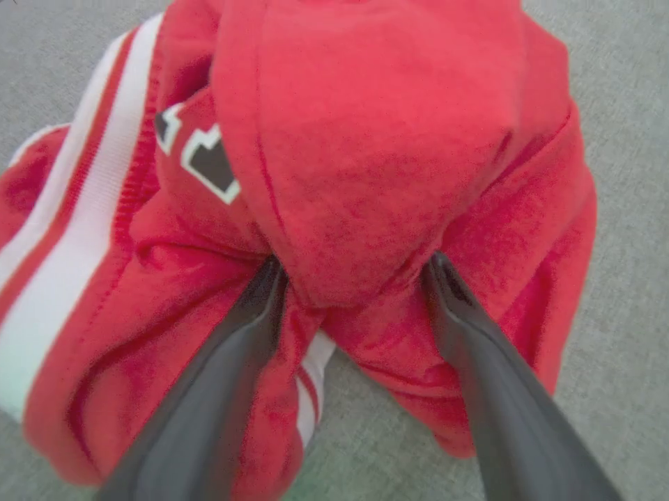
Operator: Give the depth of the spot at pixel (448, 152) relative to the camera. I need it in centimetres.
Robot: It's 6.6 centimetres away.
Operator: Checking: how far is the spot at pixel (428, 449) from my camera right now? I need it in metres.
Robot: It's about 0.098 metres away.
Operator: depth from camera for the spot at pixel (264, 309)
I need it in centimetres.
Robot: Estimated at 8.3 centimetres.
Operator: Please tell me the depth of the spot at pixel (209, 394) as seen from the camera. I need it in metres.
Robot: 0.065 metres, roughly.
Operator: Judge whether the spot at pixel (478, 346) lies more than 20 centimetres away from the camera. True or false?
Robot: false
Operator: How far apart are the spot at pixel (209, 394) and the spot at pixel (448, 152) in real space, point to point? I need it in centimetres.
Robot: Roughly 6.6 centimetres.
